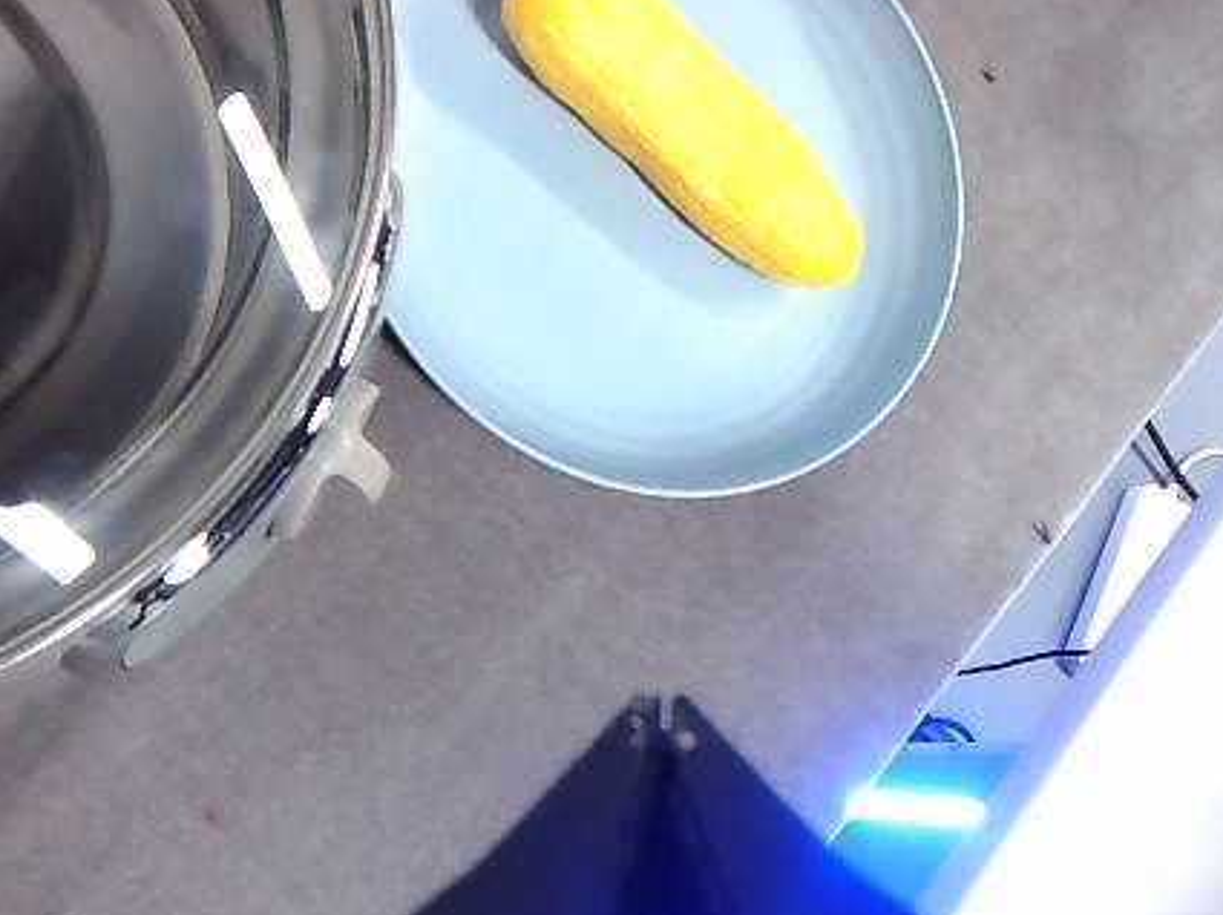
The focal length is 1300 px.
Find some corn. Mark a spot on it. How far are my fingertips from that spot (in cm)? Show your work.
Where the fingertips would meet: at (659, 740), depth ≈ 13.3 cm
Corn: at (680, 99), depth ≈ 38.5 cm
Ahead = object depth - fingertip depth = 38.5 - 13.3 = 25.2 cm
Right of the fingertips ≈ 0.6 cm
Down from the fingertips ≈ -13.8 cm
Total distance = √(ahead² + right² + down²) = √(25.2² + 0.6² + (-13.8)²) = 28.7 cm
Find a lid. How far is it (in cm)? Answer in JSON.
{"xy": [7, 217], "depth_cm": 32.4}
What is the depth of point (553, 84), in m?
0.385
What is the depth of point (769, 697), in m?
0.405
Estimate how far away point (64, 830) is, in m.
0.336
